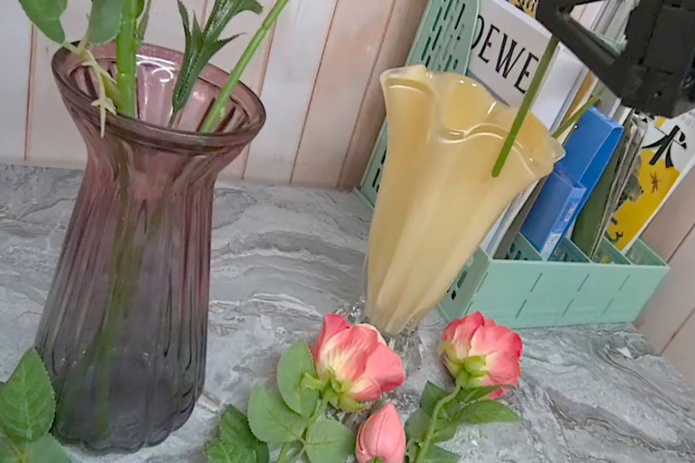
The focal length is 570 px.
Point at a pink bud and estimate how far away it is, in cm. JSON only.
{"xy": [477, 343], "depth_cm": 50.7}
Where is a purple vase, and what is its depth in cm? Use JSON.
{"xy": [125, 311], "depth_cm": 31.0}
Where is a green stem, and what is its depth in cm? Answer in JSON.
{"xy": [290, 453], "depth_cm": 39.9}
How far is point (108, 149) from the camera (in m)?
0.26
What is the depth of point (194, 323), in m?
0.34
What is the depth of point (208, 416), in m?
0.41
